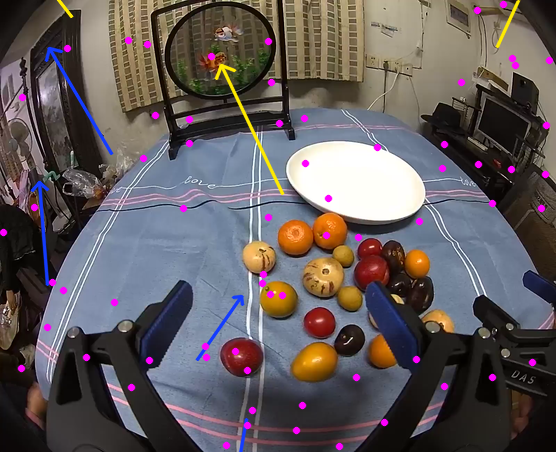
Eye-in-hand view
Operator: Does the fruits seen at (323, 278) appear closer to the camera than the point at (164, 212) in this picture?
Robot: yes
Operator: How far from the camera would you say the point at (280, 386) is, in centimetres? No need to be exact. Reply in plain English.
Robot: About 16 cm from the camera.
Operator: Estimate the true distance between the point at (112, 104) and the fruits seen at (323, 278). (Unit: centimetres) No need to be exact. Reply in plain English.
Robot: I get 163 cm.
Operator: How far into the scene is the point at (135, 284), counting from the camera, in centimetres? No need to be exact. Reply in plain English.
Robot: About 24 cm from the camera.
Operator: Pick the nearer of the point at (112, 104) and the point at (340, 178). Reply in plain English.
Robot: That's the point at (340, 178).
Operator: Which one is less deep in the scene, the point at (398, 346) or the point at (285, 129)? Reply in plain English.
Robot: Should be the point at (398, 346).
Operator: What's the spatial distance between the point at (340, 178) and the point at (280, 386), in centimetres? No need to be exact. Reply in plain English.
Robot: Around 35 cm.
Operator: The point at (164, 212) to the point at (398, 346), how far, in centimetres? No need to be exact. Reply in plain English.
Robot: Somewhere around 38 cm.
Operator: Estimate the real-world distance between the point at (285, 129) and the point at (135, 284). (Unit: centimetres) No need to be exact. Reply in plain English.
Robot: Looks like 53 cm.
